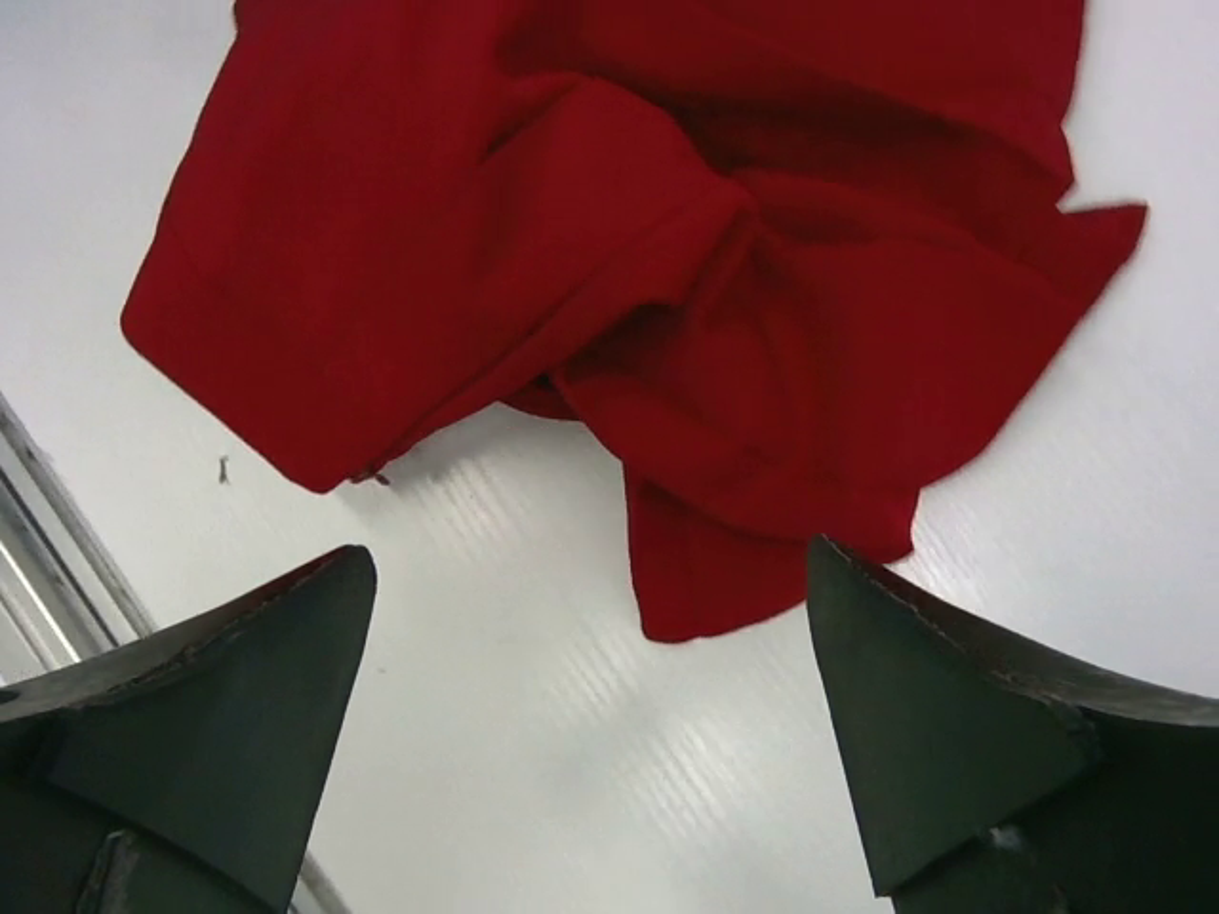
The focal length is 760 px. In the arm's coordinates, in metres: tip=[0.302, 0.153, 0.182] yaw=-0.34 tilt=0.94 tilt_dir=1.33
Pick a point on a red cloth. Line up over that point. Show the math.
Red cloth: at (755, 238)
Where the gripper would land: (654, 535)
Gap right in the image ≈ 0.039 m
Gap up in the image ≈ 0.102 m
Image right, in the arm's axes = (cos(yaw), sin(yaw)) = (cos(-0.34), sin(-0.34)) = (0.943, -0.333)
Image up, in the arm's axes = (-sin(yaw), cos(yaw)) = (0.333, 0.943)
Move = gap right × image right + gap up × image up = 0.039 × (0.943, -0.333) + 0.102 × (0.333, 0.943) = (0.071, 0.083) m
New position = tip + move = (0.302, 0.153) + (0.071, 0.083) = (0.373, 0.236) m
Distance to move = √(0.071² + 0.083²) = 0.109 m
Lined up already (within 0.02 m)? 0.109 ≥ 0.02, so no
